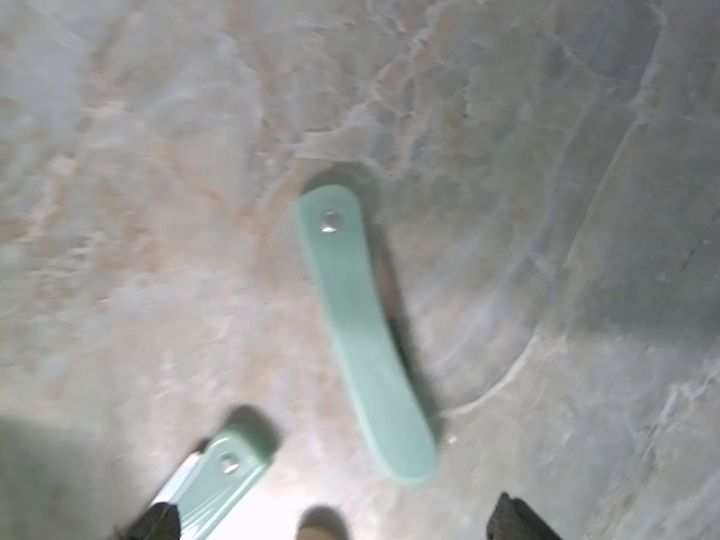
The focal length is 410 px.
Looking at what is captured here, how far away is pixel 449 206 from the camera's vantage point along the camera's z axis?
13.8cm

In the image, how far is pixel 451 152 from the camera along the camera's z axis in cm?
13.7

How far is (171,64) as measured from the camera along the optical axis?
0.137 metres

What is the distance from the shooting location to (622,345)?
0.140m

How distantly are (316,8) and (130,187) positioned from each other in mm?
86

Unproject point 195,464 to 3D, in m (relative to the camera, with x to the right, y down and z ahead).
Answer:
(-0.062, 0.068, 0.144)

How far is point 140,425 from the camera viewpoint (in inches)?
5.89

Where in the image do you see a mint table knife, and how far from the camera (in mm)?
(364,335), 139 mm

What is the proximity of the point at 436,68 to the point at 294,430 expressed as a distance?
0.412 ft

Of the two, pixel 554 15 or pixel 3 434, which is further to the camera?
pixel 3 434

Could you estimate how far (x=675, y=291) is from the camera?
0.138 metres

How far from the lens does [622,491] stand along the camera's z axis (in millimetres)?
144

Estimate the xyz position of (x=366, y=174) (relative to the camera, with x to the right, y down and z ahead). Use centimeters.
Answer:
(0.2, -3.0, 13.9)

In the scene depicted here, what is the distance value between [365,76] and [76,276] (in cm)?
12.5

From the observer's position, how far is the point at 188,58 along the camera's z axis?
0.449 feet

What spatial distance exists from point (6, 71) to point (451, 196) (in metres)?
0.164

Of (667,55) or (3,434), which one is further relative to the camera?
(3,434)
